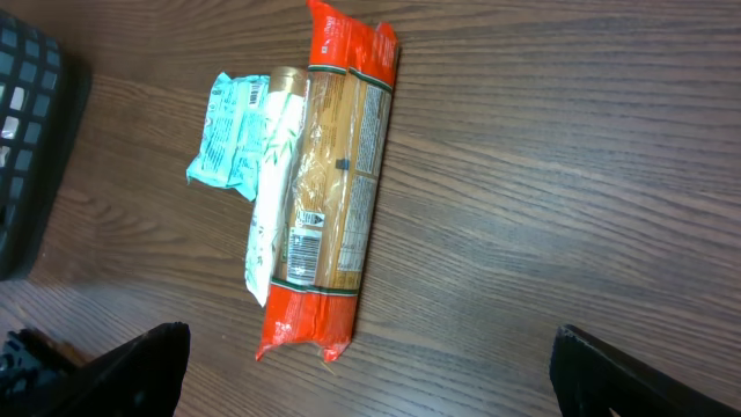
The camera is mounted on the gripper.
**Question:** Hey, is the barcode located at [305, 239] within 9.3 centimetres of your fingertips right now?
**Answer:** No.

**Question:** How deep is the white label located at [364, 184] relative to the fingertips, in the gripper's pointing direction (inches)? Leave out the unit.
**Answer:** 9.1

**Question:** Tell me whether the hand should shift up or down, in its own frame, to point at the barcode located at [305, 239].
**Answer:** down

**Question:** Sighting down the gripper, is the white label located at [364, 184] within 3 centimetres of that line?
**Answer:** No.

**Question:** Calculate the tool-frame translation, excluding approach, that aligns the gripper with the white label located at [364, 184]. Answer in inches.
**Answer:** left: 0.2 / down: 1.8

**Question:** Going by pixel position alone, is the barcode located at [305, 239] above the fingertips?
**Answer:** Yes.

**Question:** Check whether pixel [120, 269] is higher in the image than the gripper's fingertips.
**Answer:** Yes.

